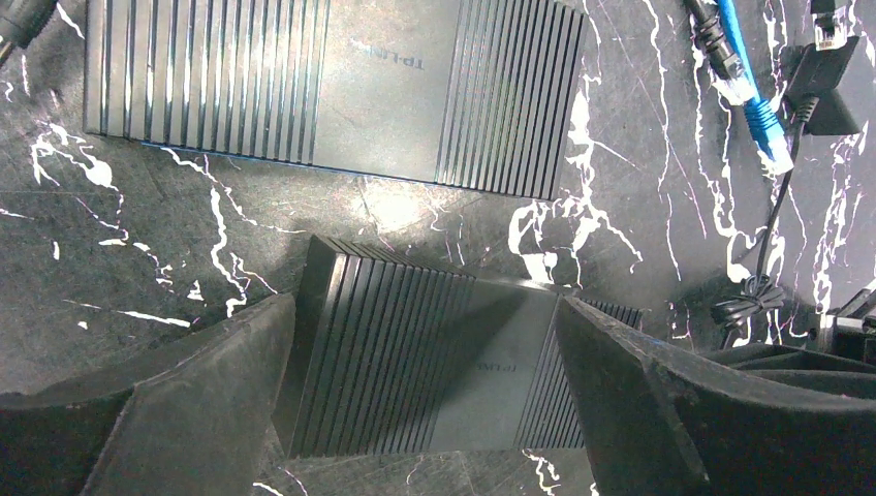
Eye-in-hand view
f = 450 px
how far sideways is the ribbed black box at (413, 382) from the tool tip
Left 0.3 centimeters
Report the depth value at the ribbed black box at (413, 382).
Approx. 15.0 centimeters
